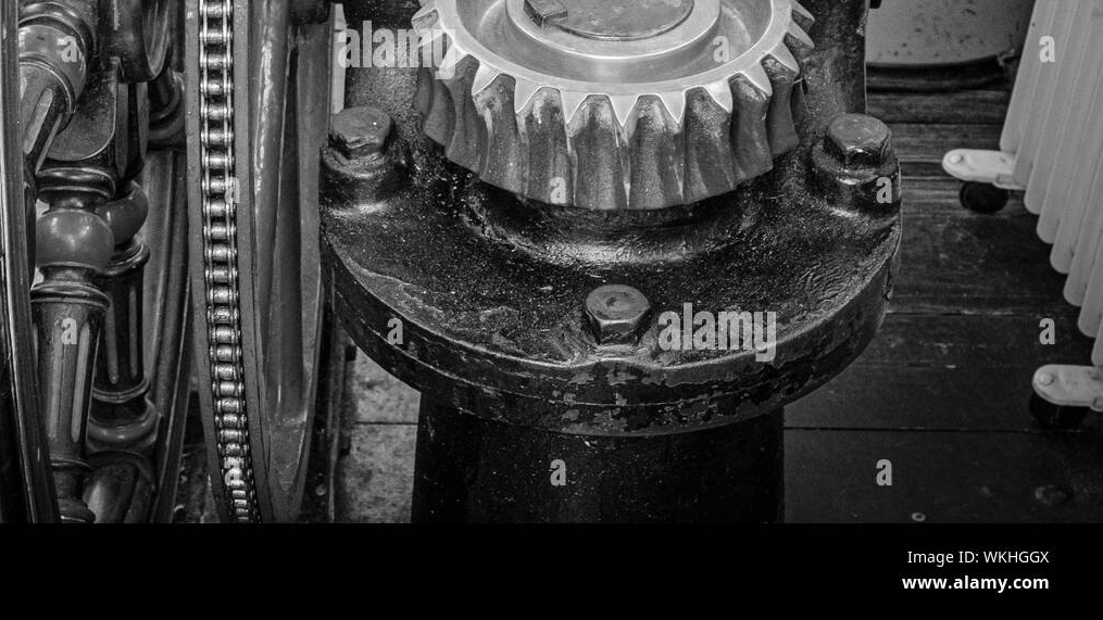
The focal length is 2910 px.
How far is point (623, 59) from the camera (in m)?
2.129
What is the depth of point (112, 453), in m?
2.752
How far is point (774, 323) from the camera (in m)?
2.143
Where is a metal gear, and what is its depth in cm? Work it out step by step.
Position in the image: (610, 62)
Edge pixels: (421, 57), (797, 68)
Span in the image = sqrt((797 - 421)^2 + (68 - 57)^2) = 376 px
True span: about 27.8 cm
Distance = focal length * true span / span in the image = 2910 * 27.8 / 376 = 215.2 cm
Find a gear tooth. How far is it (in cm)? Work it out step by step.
Position in the image: (706, 147)
Edge pixels: (703, 86), (709, 197)
Span in the image = sqrt((709 - 703)^2 + (197 - 86)^2) = 111 px
True span: about 8.0 cm
Distance = focal length * true span / span in the image = 2910 * 8.0 / 111 = 209.7 cm
